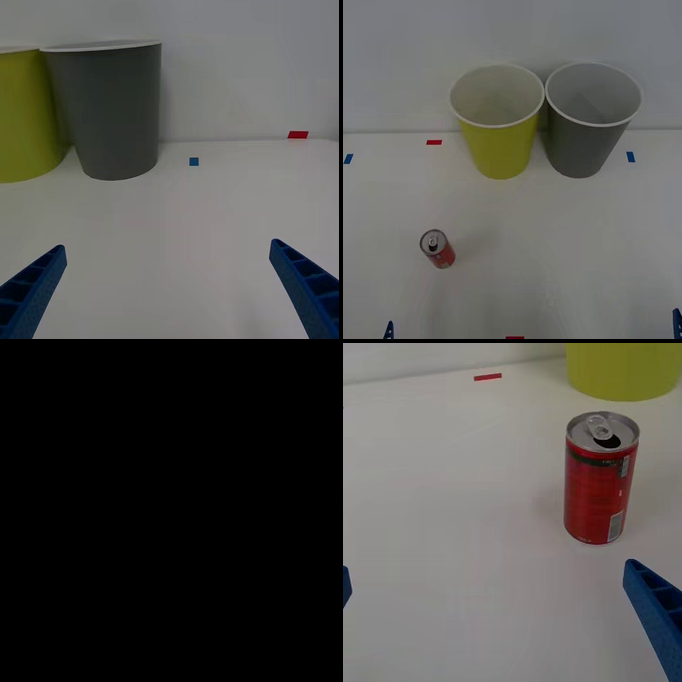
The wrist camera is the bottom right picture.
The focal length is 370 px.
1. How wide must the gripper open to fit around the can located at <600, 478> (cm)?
4.9 cm.
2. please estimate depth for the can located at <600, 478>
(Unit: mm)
266 mm.
